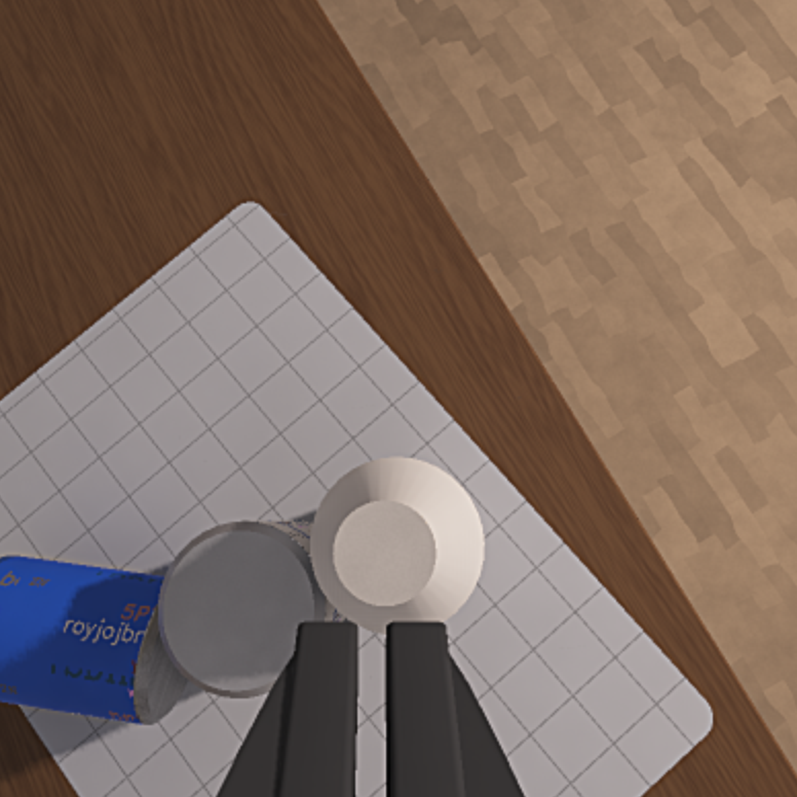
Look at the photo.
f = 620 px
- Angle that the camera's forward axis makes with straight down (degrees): 11 degrees
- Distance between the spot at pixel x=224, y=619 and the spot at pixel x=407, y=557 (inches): 4.8 inches
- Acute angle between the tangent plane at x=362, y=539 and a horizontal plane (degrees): 0 degrees
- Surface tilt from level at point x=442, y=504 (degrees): 62 degrees
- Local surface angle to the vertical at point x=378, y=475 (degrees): 28 degrees
